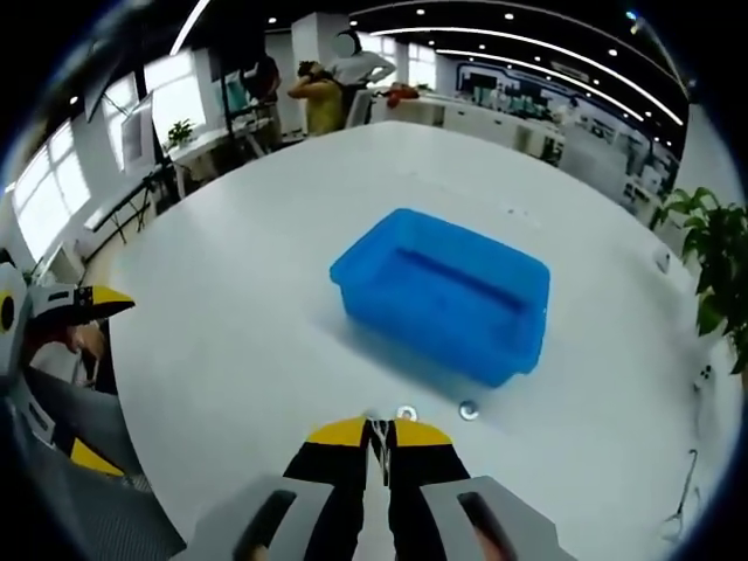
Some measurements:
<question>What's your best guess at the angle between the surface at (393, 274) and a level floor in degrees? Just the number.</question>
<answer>4</answer>
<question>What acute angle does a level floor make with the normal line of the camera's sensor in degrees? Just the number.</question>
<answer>46</answer>
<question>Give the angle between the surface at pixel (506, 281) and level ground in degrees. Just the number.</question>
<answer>80</answer>
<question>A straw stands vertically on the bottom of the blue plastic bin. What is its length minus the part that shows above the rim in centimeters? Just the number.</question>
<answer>4.9</answer>
